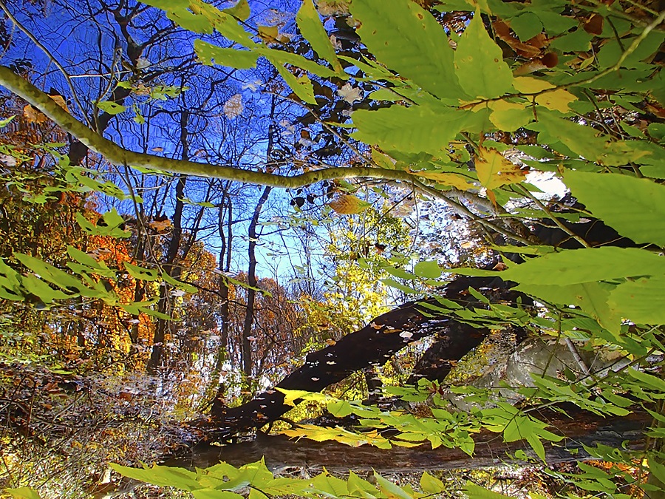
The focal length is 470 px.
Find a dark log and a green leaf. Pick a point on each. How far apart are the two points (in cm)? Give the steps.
Dark log: pixel (427, 455), depth ~ 280.7 cm
Green leaf: pixel (409, 128), depth ~ 34.3 cm
Gap across the image ~ 142.3 cm
Depth gap = 280.7 - 34.3 = 246.4 cm
Distance = sqrt(gap across the image**2 + depth gap**2) = sqrt(142.3**2 + 246.4**2) = 284.5 cm
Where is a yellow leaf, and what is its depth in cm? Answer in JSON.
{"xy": [445, 178], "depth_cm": 54.3}
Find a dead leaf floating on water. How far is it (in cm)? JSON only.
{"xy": [349, 205], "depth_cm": 96.7}
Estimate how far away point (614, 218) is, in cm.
27.6
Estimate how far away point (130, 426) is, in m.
3.856
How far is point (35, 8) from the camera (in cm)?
362.9
